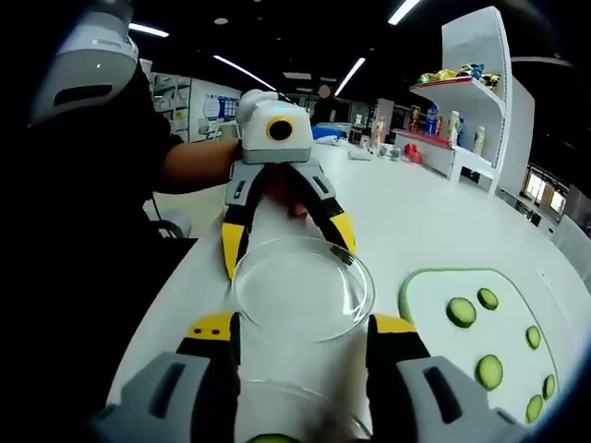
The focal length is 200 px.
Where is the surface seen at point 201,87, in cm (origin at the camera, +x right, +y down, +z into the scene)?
(-333.0, -432.2, 443.7)

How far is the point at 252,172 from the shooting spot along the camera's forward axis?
20.0 centimetres

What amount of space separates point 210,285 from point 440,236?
303 mm

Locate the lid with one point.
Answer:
(303, 288)

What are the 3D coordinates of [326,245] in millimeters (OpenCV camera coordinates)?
(20, 23, 192)

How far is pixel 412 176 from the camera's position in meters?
0.585

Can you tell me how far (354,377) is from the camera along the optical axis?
89 millimetres

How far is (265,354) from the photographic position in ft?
0.328

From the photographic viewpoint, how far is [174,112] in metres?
3.262

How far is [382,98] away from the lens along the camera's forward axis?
4.911 metres

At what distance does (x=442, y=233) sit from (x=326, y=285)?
22.4 cm

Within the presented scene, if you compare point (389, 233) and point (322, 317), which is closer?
point (322, 317)

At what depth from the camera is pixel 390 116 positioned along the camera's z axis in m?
5.151

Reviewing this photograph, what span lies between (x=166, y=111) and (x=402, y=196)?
5.089 m

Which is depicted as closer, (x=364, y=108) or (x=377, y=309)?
(x=377, y=309)

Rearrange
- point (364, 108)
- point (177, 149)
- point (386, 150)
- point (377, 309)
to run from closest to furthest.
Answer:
point (377, 309), point (177, 149), point (386, 150), point (364, 108)

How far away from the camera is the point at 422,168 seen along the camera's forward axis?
803mm

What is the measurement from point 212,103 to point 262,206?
6.993 m
